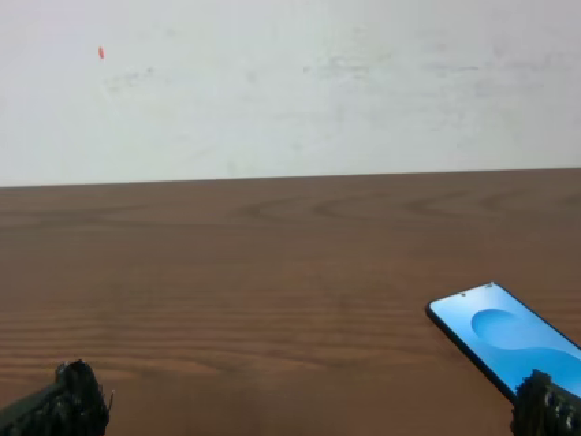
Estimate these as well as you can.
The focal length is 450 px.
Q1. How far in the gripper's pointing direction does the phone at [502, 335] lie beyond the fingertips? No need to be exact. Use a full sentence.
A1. Projected onto the approach axis, the distance from the fingertips to the phone at [502, 335] comes to 20 cm.

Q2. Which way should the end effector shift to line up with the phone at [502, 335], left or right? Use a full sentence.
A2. In this image, the phone at [502, 335] sits on the gripper's right.

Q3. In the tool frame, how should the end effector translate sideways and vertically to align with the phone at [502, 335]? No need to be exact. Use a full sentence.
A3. It's 15 cm right and 13 cm down in the gripper's frame.

